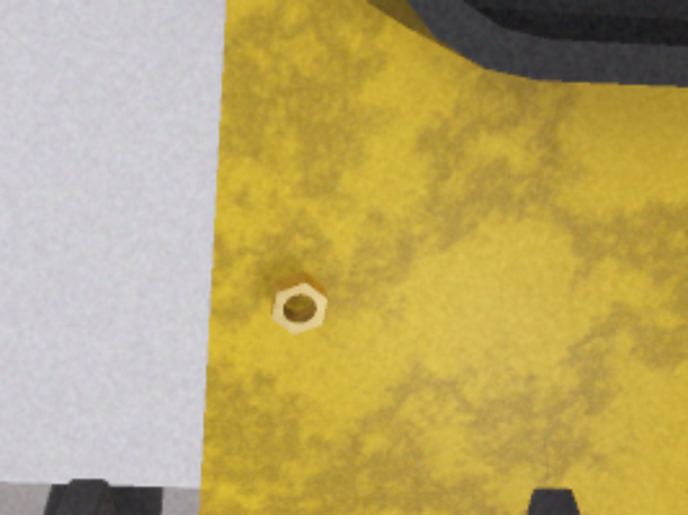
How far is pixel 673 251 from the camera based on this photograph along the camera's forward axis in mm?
243

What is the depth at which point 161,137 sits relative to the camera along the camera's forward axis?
198 millimetres

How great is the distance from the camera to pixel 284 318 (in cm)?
21.9

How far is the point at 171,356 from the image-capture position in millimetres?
229

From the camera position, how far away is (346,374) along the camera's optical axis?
24.3 cm

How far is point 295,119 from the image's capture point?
20.2 centimetres

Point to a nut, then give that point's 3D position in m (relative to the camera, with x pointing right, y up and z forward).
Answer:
(302, 315), at (-0.013, -0.018, 0.226)

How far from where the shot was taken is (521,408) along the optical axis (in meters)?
0.262

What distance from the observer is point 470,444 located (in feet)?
0.872
